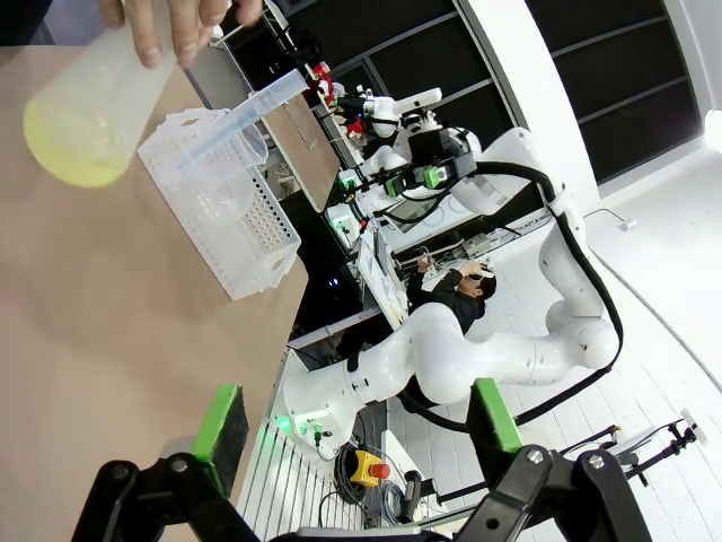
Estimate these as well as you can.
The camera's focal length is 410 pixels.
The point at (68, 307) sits 307 mm from the camera.
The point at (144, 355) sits 380 mm from the camera.
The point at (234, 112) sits 508 mm from the camera.
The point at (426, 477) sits 2585 mm from the camera.
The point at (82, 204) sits 370 mm from the camera.
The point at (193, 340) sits 467 mm from the camera.
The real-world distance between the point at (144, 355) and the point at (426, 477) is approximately 2648 mm.
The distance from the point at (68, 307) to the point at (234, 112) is 337 mm.
